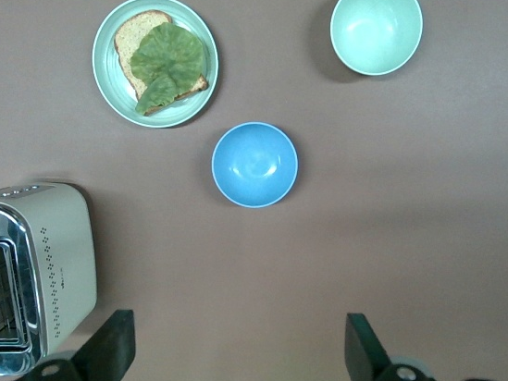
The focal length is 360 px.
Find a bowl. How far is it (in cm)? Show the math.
Pixel: (376, 22)
Opposite edges: (330, 26), (422, 26)
Apparent size = 422 - 330 = 92 px
Actual size ~ 13.5 cm
Depth = focal length * actual size / apparent size = 360 * 13.5 / 92 = 52.8 cm
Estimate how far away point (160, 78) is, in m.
0.551
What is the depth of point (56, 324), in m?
0.522
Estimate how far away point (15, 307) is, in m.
0.490
